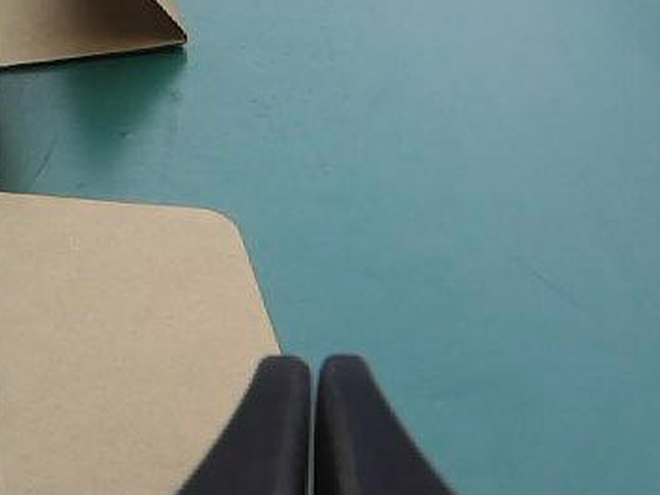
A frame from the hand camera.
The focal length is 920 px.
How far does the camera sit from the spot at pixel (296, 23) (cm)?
50.5 centimetres

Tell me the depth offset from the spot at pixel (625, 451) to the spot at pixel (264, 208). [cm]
7.1 centimetres

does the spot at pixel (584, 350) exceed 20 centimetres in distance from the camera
yep

